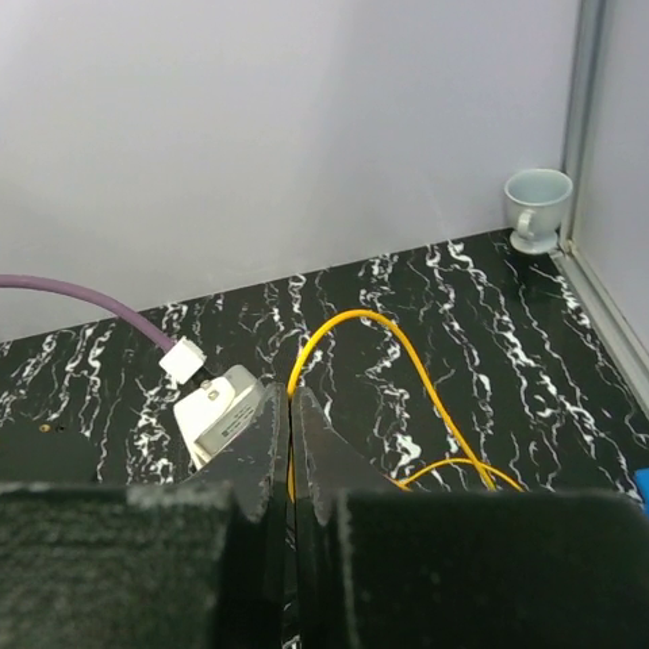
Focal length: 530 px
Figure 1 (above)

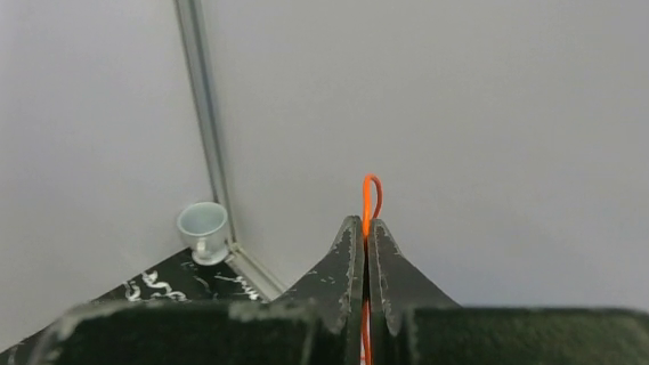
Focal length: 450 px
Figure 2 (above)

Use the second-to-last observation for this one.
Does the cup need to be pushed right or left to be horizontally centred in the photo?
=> Left.
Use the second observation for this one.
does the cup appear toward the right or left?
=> Left.
